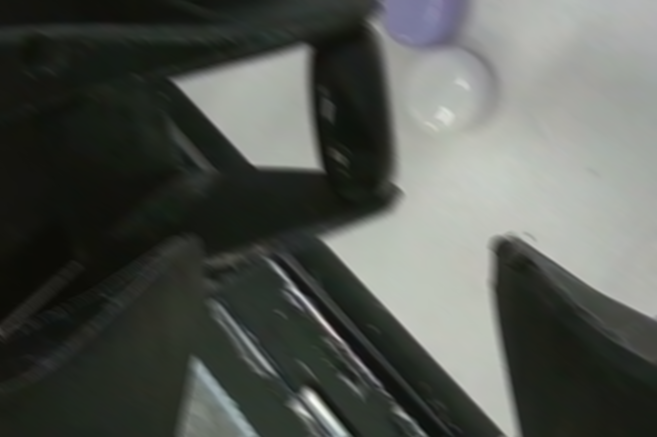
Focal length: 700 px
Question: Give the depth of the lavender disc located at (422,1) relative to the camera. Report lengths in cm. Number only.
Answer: 37.6

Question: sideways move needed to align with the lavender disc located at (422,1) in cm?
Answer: right by 3.9

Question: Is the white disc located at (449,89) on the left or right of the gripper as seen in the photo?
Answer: right

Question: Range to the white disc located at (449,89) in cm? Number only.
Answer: 37.3

